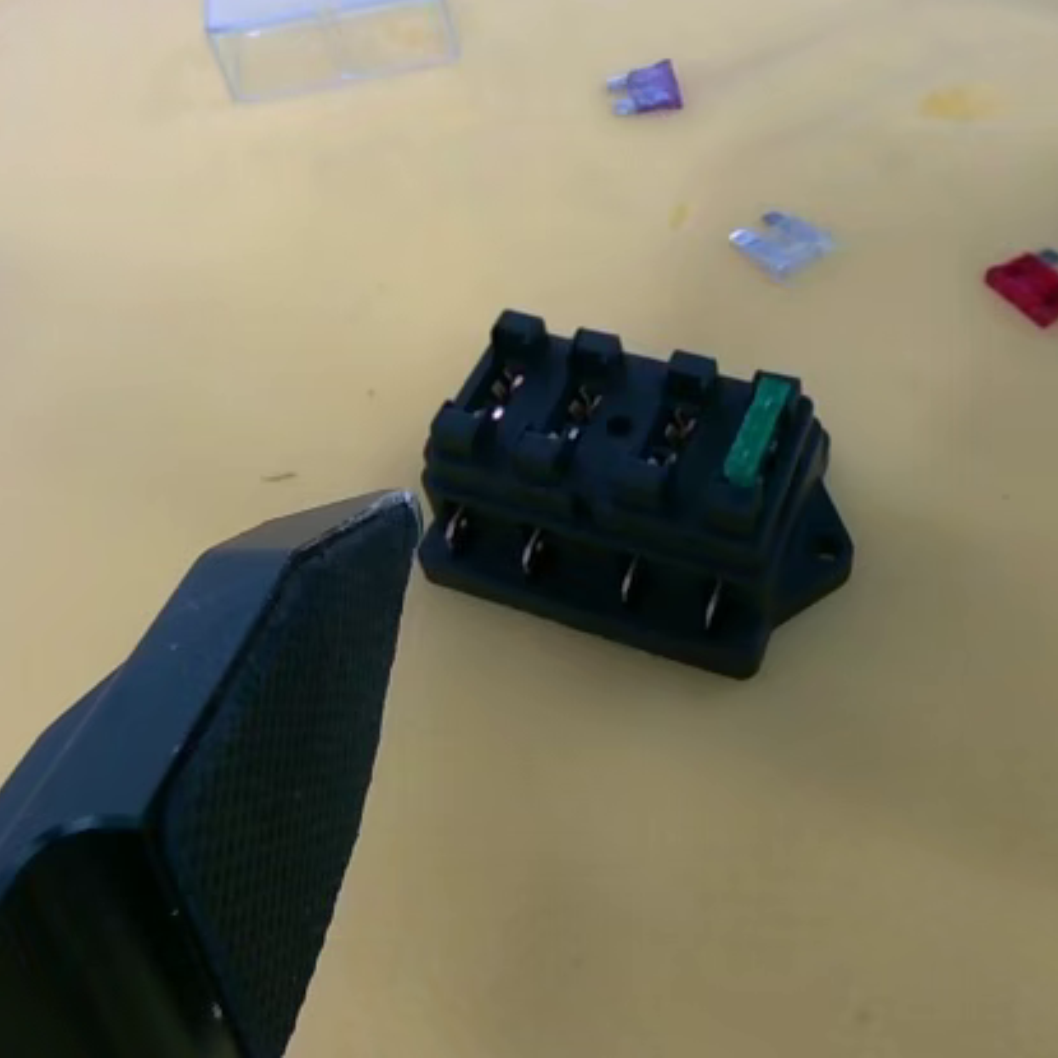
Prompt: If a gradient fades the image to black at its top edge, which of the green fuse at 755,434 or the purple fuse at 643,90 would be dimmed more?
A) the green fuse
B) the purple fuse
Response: B)

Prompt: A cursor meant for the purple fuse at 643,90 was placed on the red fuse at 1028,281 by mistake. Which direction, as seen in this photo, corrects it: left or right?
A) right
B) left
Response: B)

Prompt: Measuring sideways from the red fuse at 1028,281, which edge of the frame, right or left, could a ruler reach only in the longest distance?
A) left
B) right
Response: A)

